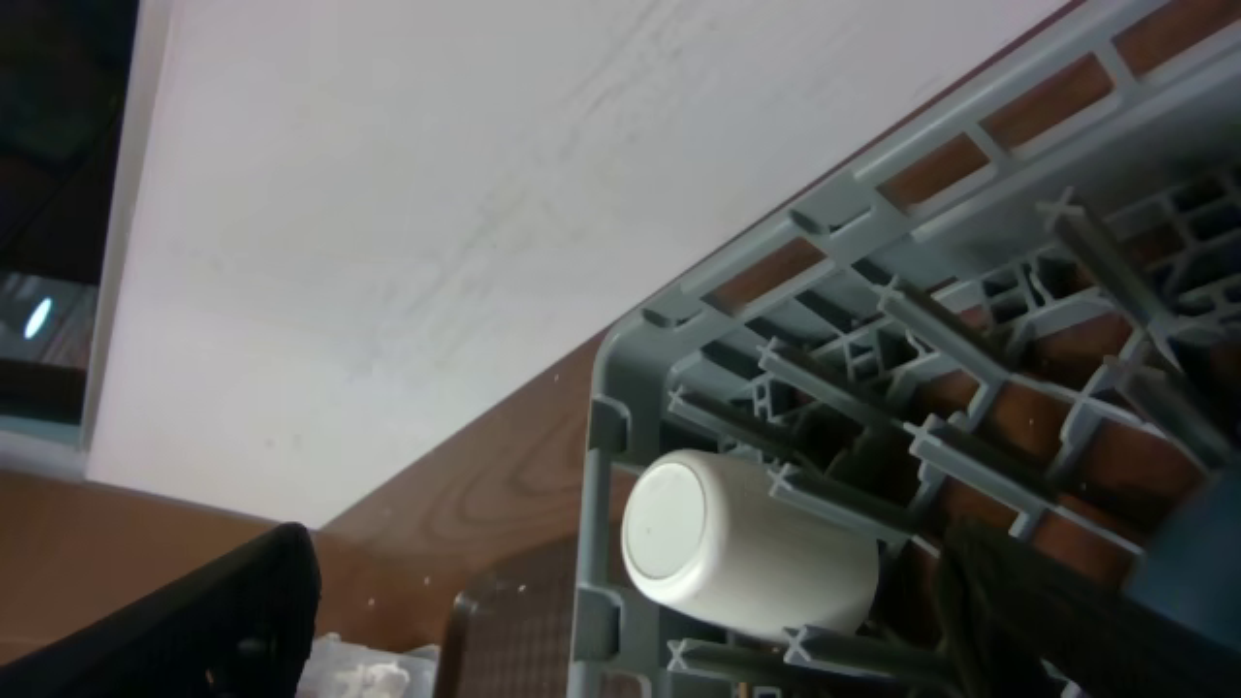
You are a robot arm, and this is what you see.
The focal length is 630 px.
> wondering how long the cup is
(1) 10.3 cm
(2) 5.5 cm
1
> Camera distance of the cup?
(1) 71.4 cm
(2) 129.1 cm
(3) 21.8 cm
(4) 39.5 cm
3
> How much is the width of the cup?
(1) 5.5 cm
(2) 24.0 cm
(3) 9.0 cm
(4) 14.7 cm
1
